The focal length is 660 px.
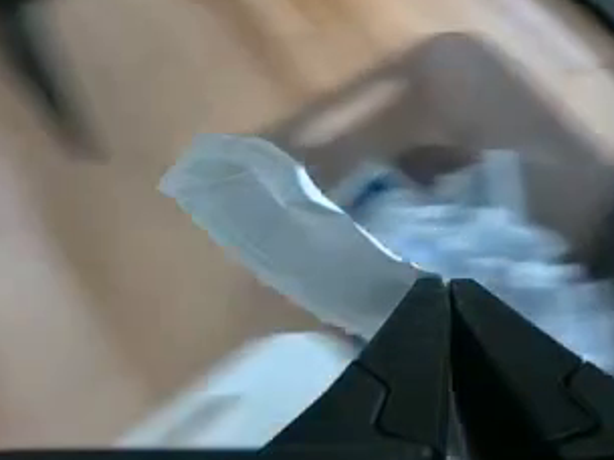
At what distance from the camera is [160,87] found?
0.42m

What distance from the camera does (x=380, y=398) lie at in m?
0.07

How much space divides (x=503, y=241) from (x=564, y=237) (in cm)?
5.7

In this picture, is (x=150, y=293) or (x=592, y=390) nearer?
(x=592, y=390)

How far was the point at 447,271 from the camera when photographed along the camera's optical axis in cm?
30.1

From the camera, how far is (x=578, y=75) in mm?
401

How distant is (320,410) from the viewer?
66 millimetres

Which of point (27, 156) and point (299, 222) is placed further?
point (27, 156)

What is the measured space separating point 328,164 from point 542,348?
268 mm

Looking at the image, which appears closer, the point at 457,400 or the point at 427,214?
the point at 457,400

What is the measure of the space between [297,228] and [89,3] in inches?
15.21

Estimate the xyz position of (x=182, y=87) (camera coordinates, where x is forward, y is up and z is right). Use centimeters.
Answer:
(41.5, 8.8, -7.5)

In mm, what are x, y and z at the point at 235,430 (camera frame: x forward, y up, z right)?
(253, -75, -26)

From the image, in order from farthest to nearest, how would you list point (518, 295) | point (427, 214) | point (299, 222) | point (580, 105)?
point (580, 105), point (427, 214), point (518, 295), point (299, 222)

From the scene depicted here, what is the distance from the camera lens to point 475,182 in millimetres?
343

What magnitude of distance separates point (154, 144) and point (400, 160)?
0.14 metres

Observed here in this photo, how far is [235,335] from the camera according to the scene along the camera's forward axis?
33.3 centimetres

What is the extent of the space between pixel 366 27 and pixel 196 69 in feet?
0.37

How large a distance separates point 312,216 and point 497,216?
0.694ft

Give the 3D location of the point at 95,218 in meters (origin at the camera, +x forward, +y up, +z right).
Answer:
(0.376, 0.007, -0.113)

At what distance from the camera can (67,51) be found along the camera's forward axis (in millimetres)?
434

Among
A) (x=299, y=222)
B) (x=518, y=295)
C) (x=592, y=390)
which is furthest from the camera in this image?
(x=518, y=295)

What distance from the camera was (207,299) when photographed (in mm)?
346
